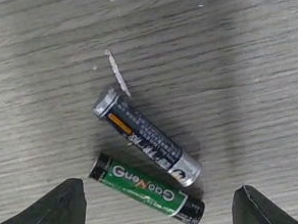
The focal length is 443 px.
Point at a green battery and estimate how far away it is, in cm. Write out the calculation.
Position in the image: (147, 188)
Opposite edges: (94, 164), (201, 216)
Size in pixels = sqrt((201 - 94)^2 + (216 - 164)^2) = 119 px
Physical size ≈ 4.3 cm
Distance from the camera = focal length * physical size / size in pixels = 443 * 4.3 / 119 = 16.0 cm
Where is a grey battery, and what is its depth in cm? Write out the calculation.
Position in the image: (147, 137)
Opposite edges: (100, 97), (197, 176)
Size in pixels = sqrt((197 - 100)^2 + (176 - 97)^2) = 125 px
Physical size ≈ 4.3 cm
Distance from the camera = focal length * physical size / size in pixels = 443 * 4.3 / 125 = 15.2 cm
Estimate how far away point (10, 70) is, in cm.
14.6
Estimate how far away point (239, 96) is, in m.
0.146
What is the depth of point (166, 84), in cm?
14.5
